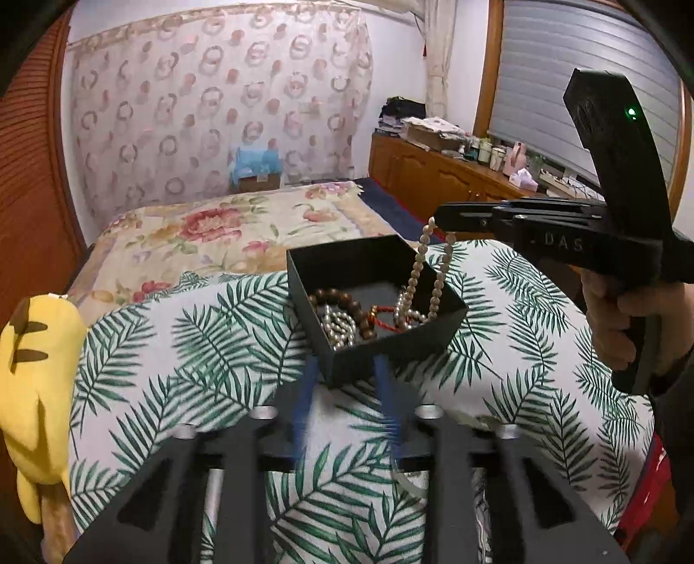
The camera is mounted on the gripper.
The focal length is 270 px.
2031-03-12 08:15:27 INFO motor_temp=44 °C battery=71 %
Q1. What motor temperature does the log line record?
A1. 44 °C

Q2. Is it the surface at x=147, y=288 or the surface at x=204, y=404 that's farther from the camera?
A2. The surface at x=147, y=288.

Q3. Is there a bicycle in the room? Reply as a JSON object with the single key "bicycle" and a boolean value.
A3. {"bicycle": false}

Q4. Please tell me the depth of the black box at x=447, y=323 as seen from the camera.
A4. 212 millimeters.

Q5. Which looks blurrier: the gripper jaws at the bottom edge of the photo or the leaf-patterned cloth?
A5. The gripper jaws

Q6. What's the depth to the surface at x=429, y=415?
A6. 79 millimeters.

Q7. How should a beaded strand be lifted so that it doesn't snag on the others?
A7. Slowly and straight up

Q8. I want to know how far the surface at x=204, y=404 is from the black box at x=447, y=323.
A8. 211 millimeters.

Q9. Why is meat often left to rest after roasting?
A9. Resting lets the juices settle back through the meat, so less is lost when it is carved.

